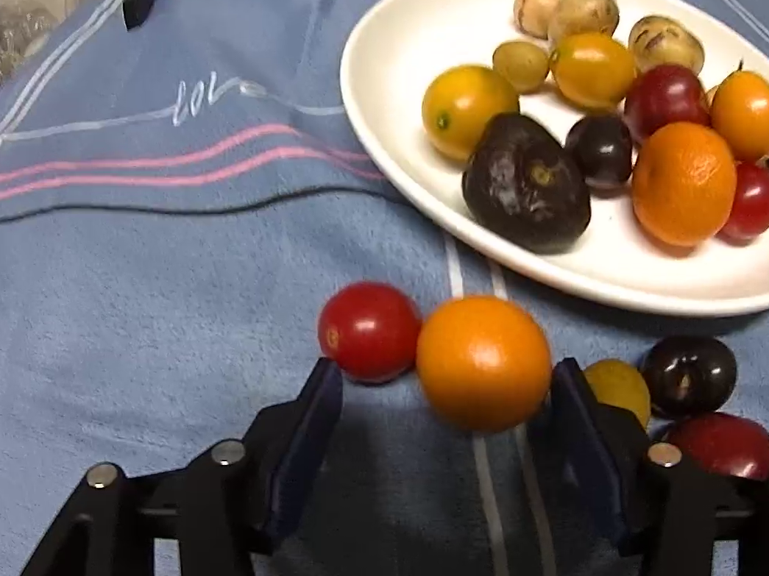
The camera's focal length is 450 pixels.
If I want a cropped picture showing the smooth orange fruit at <483, 355> without the yellow-green fruit at <618, 385>, should I cut from the right or left side?
Right.

Horizontally in the camera view, the space between the yellow-green fruit at <618, 385> and the smooth orange fruit at <483, 355> lies on which side of the yellow-green fruit at <618, 385>, left or right?
Left.

